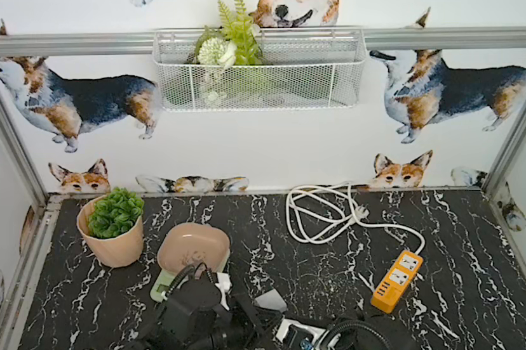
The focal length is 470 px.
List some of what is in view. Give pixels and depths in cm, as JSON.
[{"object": "artificial fern with flower", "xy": [230, 48], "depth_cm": 83.2}]
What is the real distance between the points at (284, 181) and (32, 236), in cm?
67.0
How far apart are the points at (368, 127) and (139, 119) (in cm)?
54.2
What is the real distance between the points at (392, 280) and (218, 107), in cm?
51.9
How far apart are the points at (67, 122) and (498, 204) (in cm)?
111.8
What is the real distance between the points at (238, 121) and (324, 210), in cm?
31.1
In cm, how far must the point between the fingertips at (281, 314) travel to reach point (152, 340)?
23.0
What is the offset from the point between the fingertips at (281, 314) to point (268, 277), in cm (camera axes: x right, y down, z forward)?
-0.9, -3.5, 29.5
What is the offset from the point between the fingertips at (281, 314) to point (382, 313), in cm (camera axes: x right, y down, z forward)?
22.8, 3.5, 22.3
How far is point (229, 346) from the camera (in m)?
0.687
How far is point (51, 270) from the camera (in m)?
1.106
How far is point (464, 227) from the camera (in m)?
1.169
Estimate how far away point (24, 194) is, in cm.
121.8
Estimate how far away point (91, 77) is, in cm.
102.7
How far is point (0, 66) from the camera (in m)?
0.992
